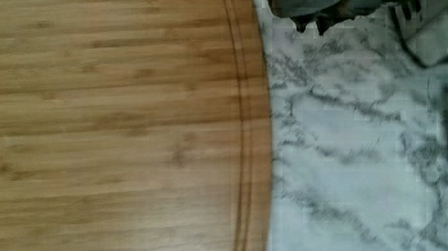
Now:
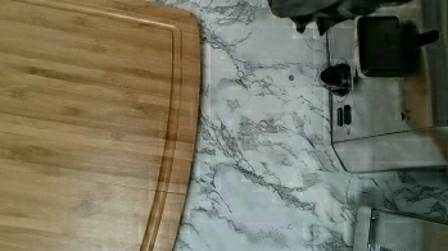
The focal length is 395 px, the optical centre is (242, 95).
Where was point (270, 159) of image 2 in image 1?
[342, 79]
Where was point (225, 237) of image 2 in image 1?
[318, 163]
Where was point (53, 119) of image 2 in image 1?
[127, 84]
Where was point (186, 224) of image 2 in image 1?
[276, 160]
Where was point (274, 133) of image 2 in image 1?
[339, 53]
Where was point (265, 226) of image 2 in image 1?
[355, 144]
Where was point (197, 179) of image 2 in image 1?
[274, 115]
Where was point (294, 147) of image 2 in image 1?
[364, 62]
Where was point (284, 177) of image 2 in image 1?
[361, 93]
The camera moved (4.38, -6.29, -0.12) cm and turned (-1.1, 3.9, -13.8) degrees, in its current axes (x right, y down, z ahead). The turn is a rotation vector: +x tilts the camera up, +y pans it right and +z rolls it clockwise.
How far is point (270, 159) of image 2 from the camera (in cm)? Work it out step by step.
Same point in image 1: (342, 79)
Lens distortion: small
Without the rotation = (342, 79) rotated by (1.1, -3.9, 13.8) degrees = (316, 93)
Disparity in y = 93 - 159 = -66 px
Pixels from centre = 93 - 95 = -2 px
Depth = (focal length * move down - pixels from centre * move ahead) / disparity = (395 * (-6.29) - (-2) * (-0.12)) / (-66) = (-2484.55 - 0.24) / (-66) = -2484.79 / (-66) = 37.6 cm
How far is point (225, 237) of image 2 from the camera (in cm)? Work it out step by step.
Same point in image 1: (318, 163)
Lens distortion: small
Without the rotation = (318, 163) rotated by (1.1, -3.9, 13.8) degrees = (273, 167)
Disparity in y = 167 - 237 = -70 px
Pixels from centre = 167 - 95 = 72 px
Depth = (focal length * move down - pixels from centre * move ahead) / disparity = (395 * (-6.29) - 72 * (-0.12)) / (-70) = (-2484.55 - (-8.64)) / (-70) = -2475.91 / (-70) = 35.4 cm
